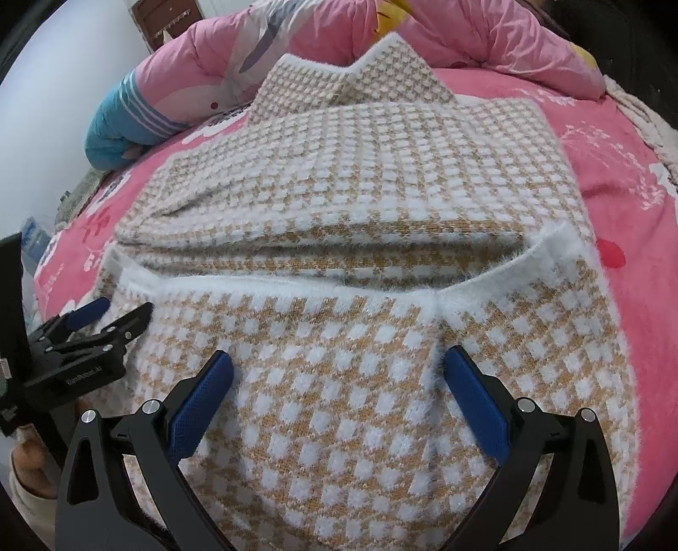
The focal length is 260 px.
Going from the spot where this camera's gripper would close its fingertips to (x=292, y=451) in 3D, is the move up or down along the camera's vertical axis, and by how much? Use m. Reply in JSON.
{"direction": "down", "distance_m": 0.029}

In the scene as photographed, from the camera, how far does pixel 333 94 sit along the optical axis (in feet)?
0.719

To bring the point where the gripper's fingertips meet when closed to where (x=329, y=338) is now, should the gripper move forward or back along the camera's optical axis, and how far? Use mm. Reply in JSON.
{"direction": "back", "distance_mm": 24}

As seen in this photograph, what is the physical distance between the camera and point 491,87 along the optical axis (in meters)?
0.267

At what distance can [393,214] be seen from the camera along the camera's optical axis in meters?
0.109

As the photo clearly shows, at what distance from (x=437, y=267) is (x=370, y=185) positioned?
2.37 inches

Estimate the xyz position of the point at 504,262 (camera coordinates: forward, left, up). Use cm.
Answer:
(9.8, -7.4, 0.8)

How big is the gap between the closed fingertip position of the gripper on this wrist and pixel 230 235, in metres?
0.086

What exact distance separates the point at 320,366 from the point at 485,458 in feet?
0.249

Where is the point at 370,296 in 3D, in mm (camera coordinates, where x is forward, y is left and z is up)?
(108, -14, -6)

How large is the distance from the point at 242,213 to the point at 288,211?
3.3 cm

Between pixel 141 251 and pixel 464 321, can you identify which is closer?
pixel 464 321

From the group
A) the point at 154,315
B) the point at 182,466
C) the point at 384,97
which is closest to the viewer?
the point at 182,466

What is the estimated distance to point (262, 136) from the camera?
0.205 meters

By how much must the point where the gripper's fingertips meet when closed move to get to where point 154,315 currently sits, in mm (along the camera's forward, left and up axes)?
(10, 119, 14)

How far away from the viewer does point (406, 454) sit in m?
0.073

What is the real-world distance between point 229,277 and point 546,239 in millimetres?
153

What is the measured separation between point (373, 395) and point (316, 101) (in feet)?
0.895

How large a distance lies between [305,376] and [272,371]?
0.59 inches

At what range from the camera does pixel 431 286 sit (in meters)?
0.112

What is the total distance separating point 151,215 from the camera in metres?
0.197

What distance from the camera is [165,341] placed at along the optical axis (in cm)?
12.0

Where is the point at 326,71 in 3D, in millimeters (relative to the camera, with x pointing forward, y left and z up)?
(217, 10, 227)

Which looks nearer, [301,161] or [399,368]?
[399,368]

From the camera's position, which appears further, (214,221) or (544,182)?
(214,221)

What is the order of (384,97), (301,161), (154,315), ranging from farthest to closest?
1. (384,97)
2. (301,161)
3. (154,315)

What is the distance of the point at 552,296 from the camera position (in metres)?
0.082
